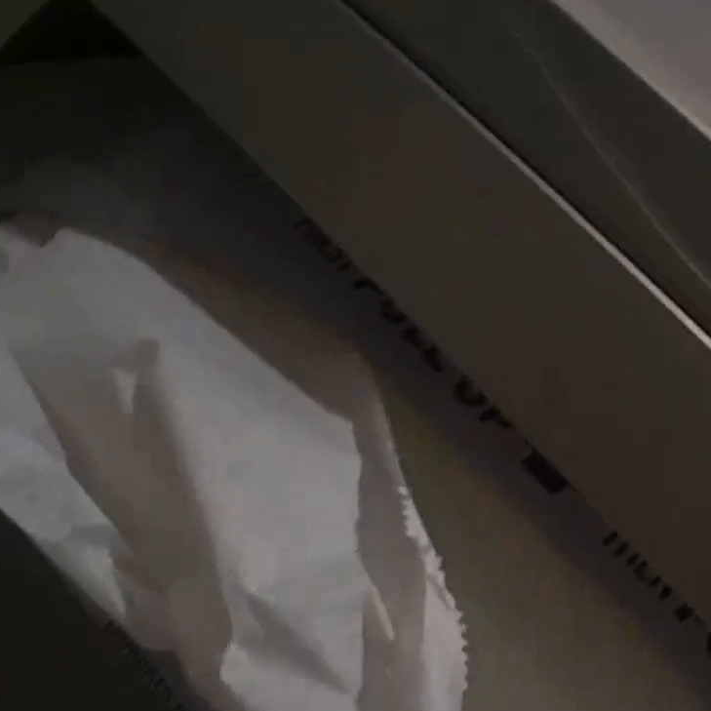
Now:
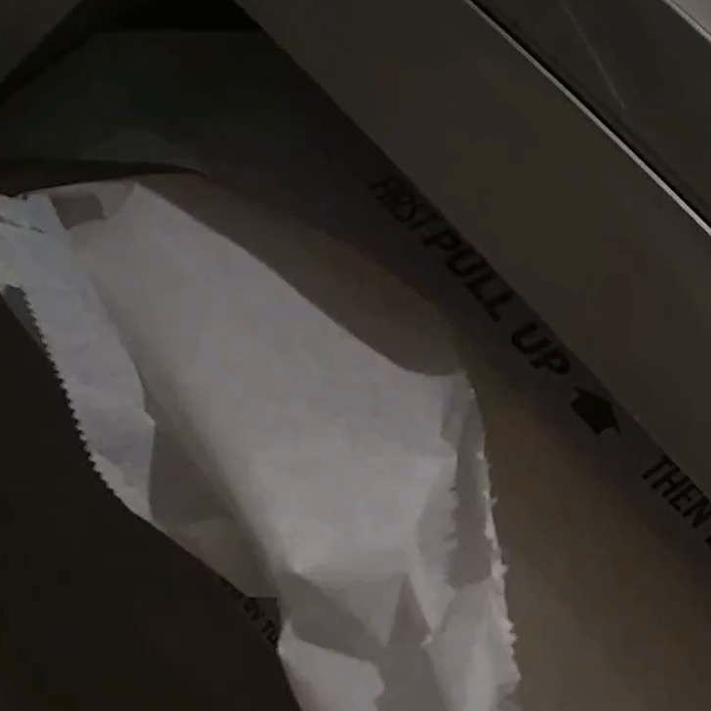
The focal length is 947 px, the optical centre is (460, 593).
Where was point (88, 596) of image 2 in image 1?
[6, 686]
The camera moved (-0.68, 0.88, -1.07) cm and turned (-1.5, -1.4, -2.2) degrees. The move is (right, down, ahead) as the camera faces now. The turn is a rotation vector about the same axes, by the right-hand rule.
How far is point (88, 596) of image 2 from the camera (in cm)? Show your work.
Match in image 1: (6, 686)
Lens distortion: too large to triangulate
Estimated depth ≈ 18.4 cm
